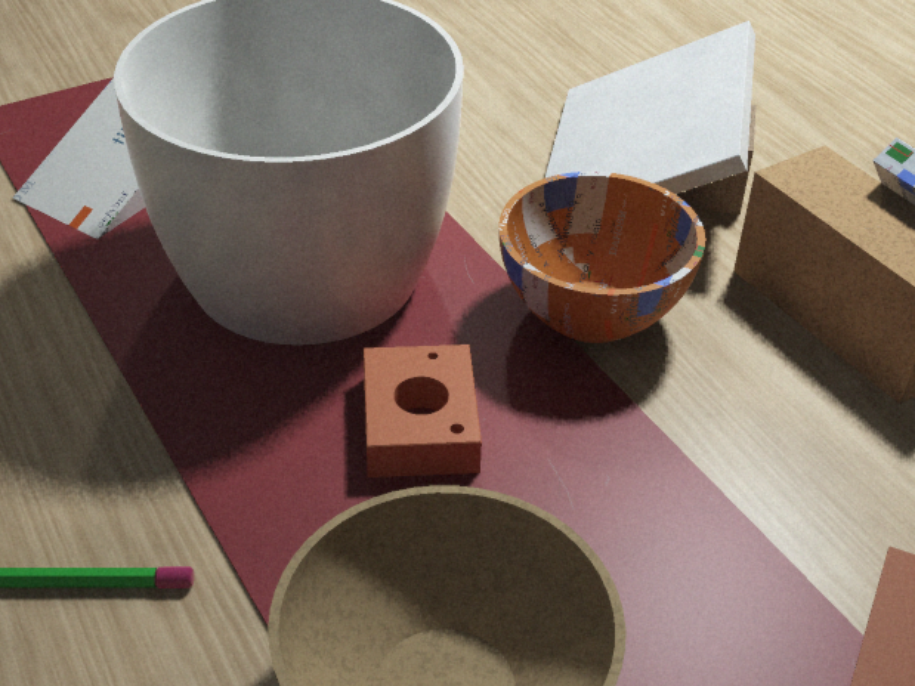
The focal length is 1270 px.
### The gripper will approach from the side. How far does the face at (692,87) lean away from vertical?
60 deg

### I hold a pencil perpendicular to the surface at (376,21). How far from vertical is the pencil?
89 deg

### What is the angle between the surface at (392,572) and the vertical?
44 deg

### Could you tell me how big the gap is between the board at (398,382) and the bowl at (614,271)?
3.5 cm

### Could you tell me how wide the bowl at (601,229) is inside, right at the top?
9.1 cm

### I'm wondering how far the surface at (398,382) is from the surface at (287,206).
9.5 cm

